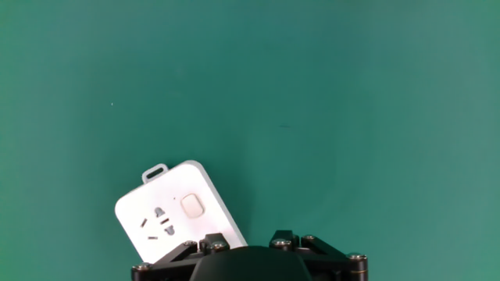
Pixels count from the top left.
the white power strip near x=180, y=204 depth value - 10.8 inches
